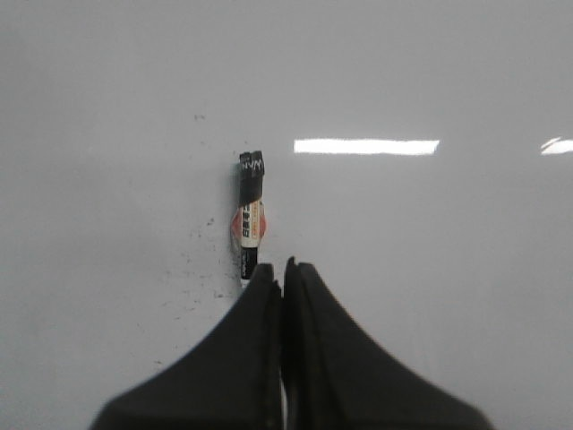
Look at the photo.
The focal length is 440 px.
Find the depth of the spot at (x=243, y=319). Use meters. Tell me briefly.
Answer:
The spot at (x=243, y=319) sits about 0.09 m away.
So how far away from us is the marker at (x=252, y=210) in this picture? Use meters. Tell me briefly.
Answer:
0.36 m from the camera.
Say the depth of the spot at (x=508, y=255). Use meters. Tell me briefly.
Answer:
Roughly 0.40 m from the viewpoint.
